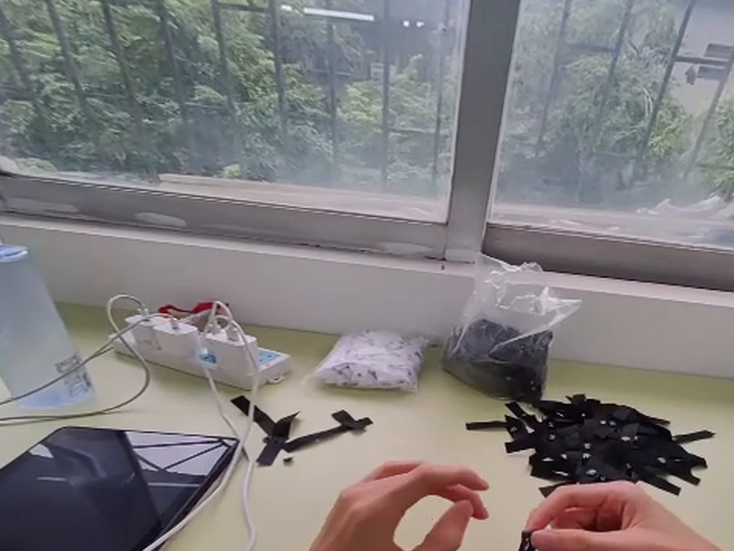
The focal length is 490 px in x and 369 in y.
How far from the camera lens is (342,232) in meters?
0.778

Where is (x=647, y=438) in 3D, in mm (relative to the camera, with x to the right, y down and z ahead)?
(283, 217, 421)

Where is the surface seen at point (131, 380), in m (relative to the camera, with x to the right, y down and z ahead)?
(-0.266, 0.165, 0.632)

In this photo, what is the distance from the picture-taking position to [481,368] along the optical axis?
513 millimetres

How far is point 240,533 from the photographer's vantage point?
14.30 inches

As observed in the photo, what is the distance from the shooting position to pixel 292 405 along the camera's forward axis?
1.761 feet

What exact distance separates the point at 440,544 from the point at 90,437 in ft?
1.605

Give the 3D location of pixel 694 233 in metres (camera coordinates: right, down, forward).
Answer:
(0.570, -0.111, 0.780)

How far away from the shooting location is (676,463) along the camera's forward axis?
0.396 meters

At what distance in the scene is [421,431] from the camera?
19.11 inches

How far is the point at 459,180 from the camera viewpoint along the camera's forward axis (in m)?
0.651

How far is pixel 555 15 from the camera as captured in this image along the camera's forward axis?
17.837ft

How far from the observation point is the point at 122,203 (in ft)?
2.760
